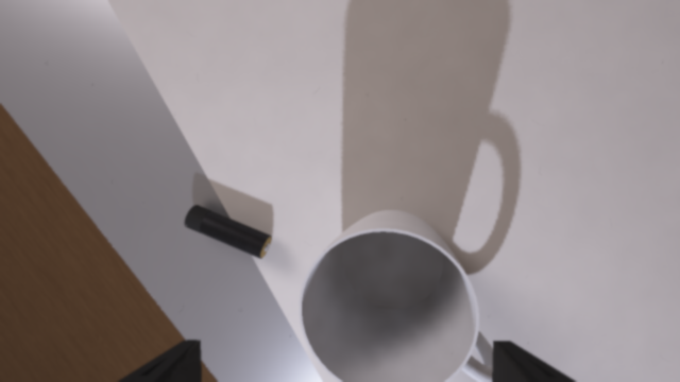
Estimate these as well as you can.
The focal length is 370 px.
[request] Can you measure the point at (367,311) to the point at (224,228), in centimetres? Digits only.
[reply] 13
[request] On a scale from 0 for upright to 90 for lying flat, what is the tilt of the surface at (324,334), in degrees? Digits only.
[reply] 3
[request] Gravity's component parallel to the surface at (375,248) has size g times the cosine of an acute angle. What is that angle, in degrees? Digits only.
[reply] 90
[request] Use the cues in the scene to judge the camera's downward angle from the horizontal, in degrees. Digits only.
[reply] 78
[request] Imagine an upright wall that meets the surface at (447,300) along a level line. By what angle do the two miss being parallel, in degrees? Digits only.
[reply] 5
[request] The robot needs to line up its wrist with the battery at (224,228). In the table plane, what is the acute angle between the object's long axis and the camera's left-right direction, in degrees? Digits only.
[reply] 20
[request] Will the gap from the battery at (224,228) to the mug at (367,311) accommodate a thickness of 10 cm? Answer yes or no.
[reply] No.
